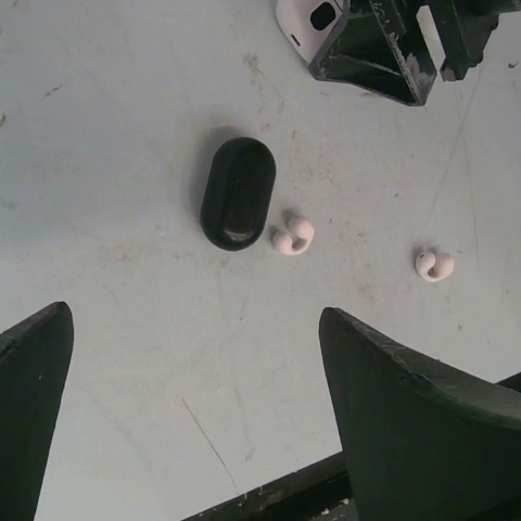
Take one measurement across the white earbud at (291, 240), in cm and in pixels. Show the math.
Real size ≈ 2.6 cm
Edge pixels: (280, 252), (309, 223)
Apparent size = √((309 − 280)² + (252 − 223)²) = 41 px
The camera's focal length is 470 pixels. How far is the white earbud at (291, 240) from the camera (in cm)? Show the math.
Distance = focal length × real size ÷ apparent size = 470 × 2.6 ÷ 41 = 29.8 cm
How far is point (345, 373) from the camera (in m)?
0.120
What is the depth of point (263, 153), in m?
0.272
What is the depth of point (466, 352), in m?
0.365
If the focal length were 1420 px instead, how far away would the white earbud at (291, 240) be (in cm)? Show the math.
Distance = focal length × real size ÷ apparent size = 1420 × 2.6 ÷ 41 = 90.0 cm
